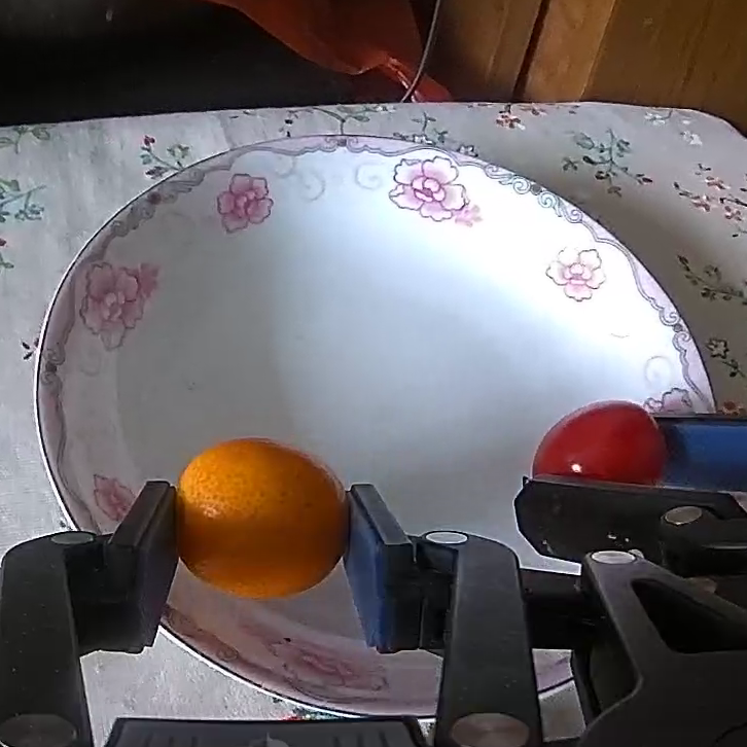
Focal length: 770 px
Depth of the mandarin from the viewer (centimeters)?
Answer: 13.0 centimetres.
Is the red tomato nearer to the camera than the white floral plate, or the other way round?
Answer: The red tomato.
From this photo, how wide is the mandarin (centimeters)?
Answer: 3.0 centimetres.
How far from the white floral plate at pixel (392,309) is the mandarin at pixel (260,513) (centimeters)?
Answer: 11.9 centimetres.
